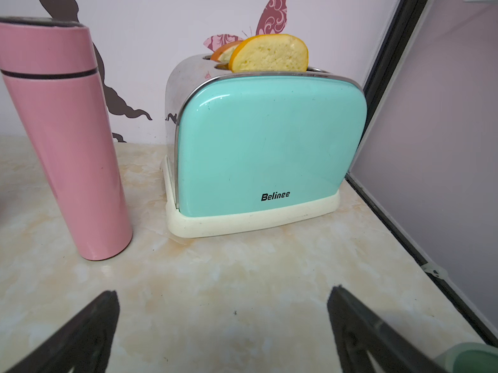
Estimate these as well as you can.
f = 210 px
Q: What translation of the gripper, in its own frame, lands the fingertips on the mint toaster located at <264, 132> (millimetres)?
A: right: 45, then up: 29, then forward: 170
